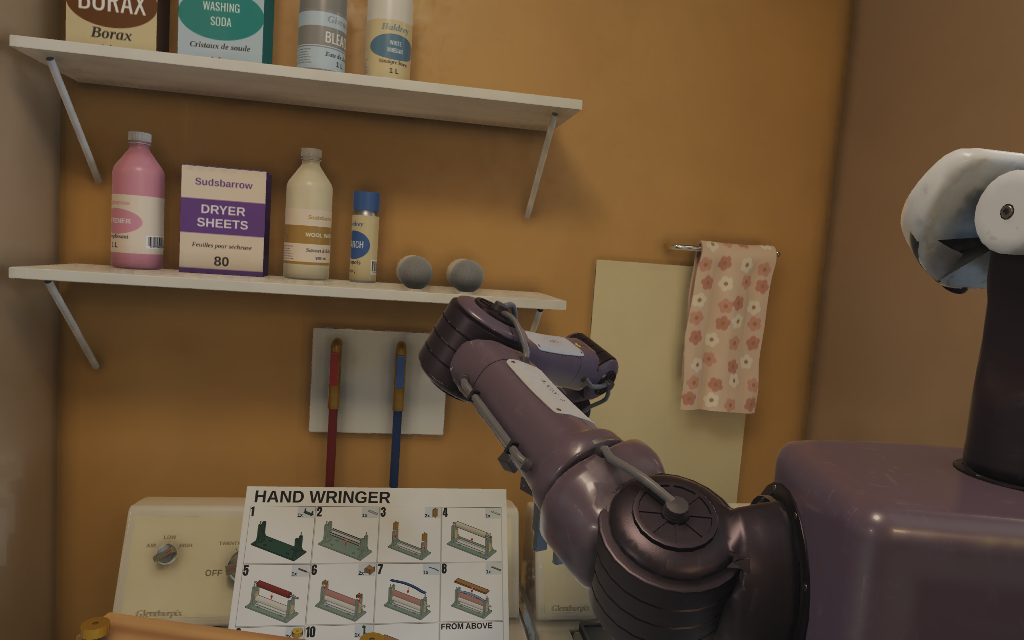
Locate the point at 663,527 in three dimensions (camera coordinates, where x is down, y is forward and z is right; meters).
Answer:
(0.137, 0.454, 0.100)

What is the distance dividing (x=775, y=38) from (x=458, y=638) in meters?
1.380

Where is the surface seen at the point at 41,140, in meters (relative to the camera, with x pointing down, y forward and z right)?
(-0.323, 1.239, -0.846)

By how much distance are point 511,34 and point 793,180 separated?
0.713 m

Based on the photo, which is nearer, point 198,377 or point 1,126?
point 1,126

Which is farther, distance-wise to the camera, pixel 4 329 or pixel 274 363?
pixel 274 363

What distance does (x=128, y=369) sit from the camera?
4.497ft

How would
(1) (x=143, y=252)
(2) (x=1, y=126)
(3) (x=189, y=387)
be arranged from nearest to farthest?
(2) (x=1, y=126) < (1) (x=143, y=252) < (3) (x=189, y=387)

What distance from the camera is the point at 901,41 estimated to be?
139.4cm

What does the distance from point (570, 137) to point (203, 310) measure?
836 millimetres

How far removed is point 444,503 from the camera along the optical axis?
1.146 meters

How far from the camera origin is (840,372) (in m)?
1.525

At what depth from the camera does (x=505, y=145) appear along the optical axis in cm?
145.1

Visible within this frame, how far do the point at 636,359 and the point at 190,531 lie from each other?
0.948m

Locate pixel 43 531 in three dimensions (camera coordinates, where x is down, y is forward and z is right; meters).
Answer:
(0.407, 1.326, -0.902)

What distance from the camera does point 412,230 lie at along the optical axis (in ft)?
4.714

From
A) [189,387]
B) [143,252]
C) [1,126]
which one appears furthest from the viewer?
[189,387]

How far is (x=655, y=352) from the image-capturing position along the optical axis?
1.548 metres

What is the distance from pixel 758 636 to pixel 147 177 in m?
1.244

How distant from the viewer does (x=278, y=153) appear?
1.376m

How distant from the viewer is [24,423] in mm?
1234

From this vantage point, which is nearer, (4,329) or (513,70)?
(4,329)

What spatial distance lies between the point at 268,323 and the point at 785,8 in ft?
4.295
